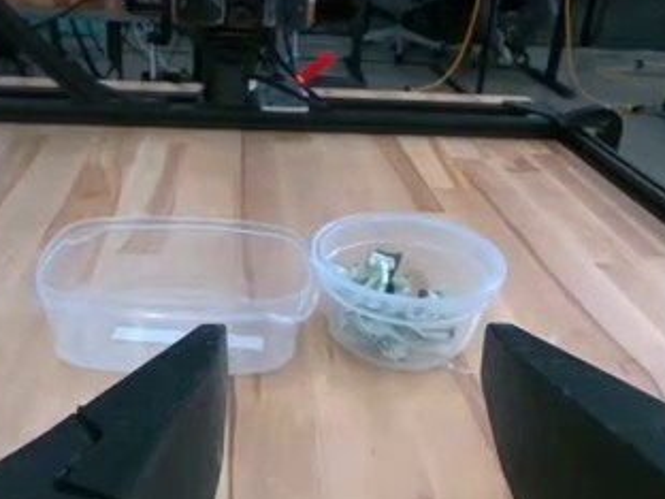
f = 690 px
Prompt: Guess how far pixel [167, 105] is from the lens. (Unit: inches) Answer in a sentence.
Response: The distance between the lens and pixel [167, 105] is 27.7 inches.

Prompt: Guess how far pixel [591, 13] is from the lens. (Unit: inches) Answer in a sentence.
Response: The distance between the lens and pixel [591, 13] is 163.8 inches.

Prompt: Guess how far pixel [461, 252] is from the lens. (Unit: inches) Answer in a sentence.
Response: The distance between the lens and pixel [461, 252] is 16.0 inches.

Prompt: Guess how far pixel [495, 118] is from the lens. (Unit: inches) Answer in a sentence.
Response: The distance between the lens and pixel [495, 118] is 30.3 inches.

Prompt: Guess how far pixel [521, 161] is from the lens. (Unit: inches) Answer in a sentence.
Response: The distance between the lens and pixel [521, 161] is 27.4 inches.

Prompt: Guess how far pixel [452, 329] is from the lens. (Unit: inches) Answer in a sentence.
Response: The distance between the lens and pixel [452, 329] is 14.1 inches.

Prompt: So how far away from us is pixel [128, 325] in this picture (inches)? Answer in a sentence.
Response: The distance from the camera to pixel [128, 325] is 13.9 inches.

